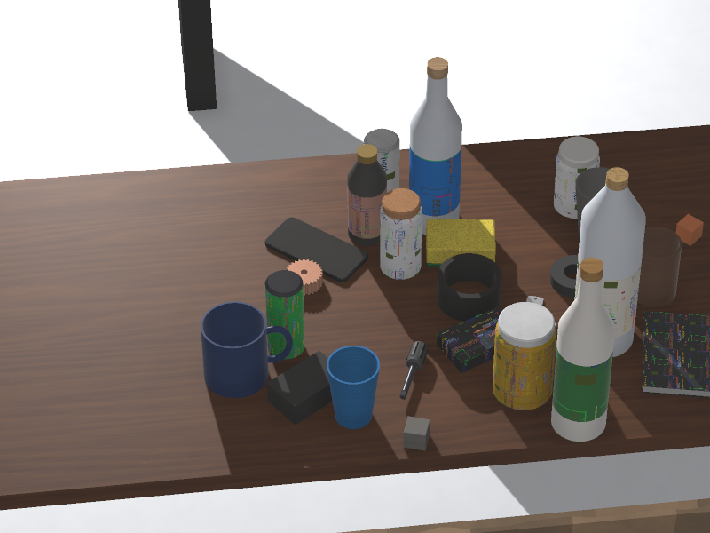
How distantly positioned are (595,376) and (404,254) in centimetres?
40.6

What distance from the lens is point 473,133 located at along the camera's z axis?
4.832 m

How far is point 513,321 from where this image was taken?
11.013ft

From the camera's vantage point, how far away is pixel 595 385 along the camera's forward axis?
10.865 ft

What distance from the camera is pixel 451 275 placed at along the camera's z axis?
359.3 cm

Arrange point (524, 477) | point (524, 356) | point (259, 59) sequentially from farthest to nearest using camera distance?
point (259, 59) > point (524, 477) > point (524, 356)

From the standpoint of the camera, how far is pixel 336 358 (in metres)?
3.376

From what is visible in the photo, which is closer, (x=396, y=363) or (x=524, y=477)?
(x=396, y=363)

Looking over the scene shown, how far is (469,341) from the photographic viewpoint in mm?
3489

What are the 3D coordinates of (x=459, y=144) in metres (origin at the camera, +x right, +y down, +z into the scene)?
(0.152, -0.178, 3.583)

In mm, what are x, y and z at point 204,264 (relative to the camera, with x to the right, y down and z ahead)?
(-223, -3, 3641)

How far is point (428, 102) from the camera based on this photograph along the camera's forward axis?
3538 mm

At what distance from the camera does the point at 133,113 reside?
4.882 m

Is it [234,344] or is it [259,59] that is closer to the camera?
[234,344]

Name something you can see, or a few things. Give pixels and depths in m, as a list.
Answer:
- screwdriver [414,364]: 3.469 m

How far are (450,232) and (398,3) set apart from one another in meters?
1.577

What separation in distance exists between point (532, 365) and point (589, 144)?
0.444m

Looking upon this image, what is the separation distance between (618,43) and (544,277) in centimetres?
151.2
